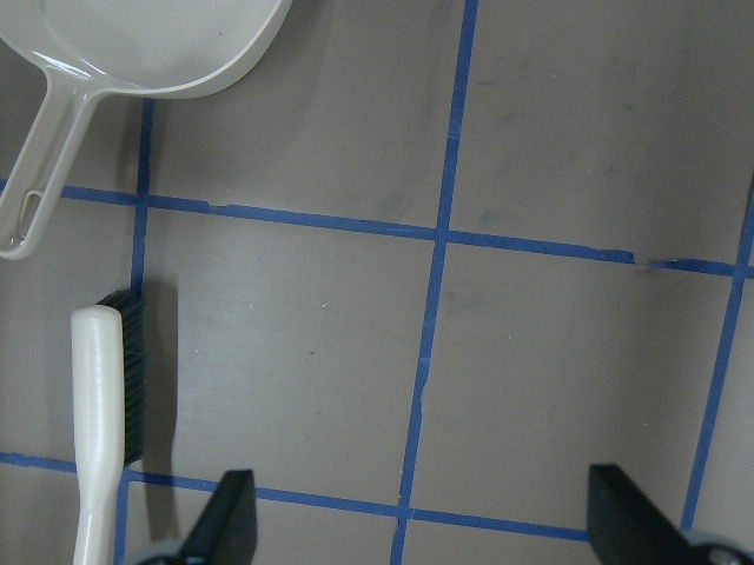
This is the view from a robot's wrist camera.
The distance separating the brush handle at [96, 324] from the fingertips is 32.9 cm.
